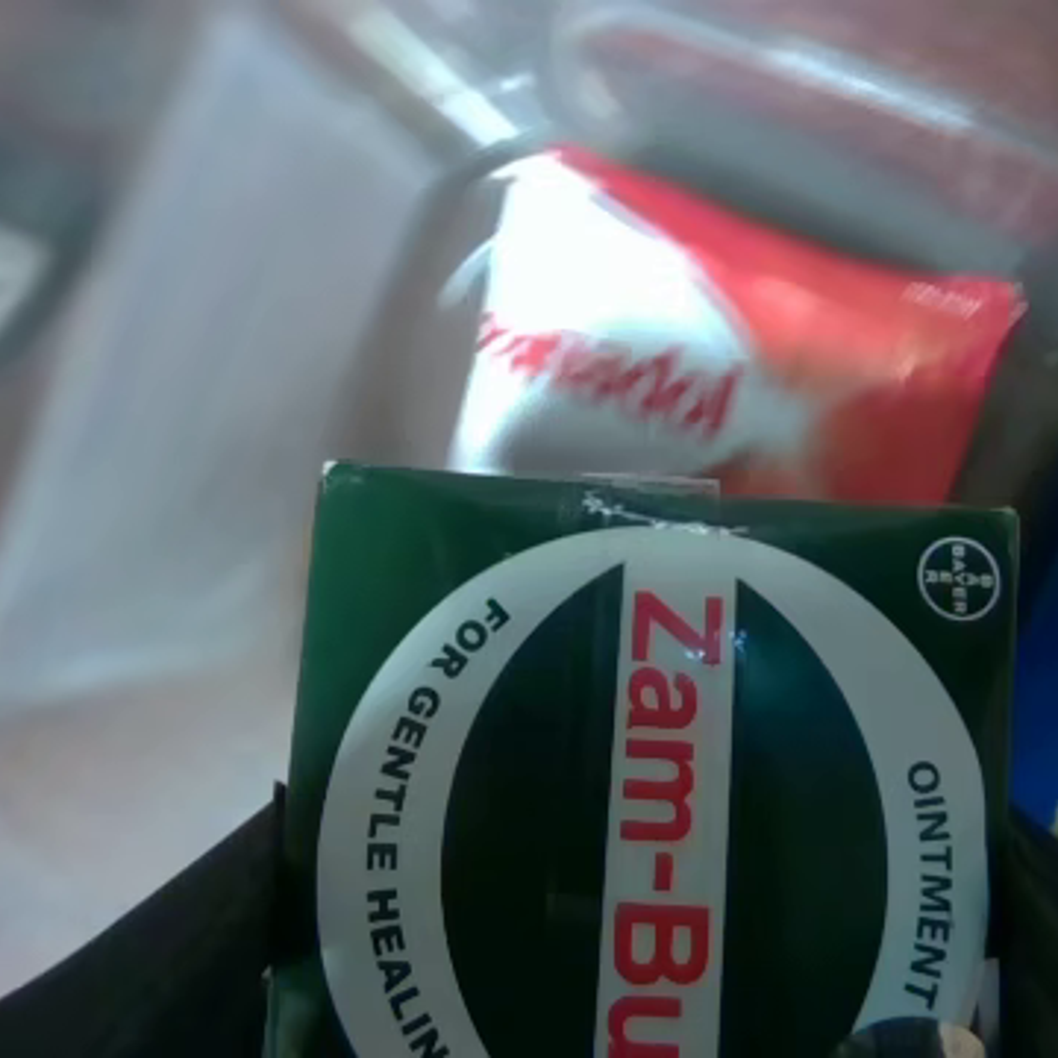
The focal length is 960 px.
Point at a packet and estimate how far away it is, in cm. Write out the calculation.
Pixel: (645, 803)
Endpoints: (291, 757), (1003, 809)
Size in pixels = √((1003 − 291)² + (809 − 757)²) = 714 px
Actual size ≈ 5.8 cm
Depth = focal length × actual size / size in pixels = 960 × 5.8 / 714 = 7.8 cm
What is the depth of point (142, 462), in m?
0.182
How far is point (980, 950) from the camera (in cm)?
7.5
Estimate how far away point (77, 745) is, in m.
0.186
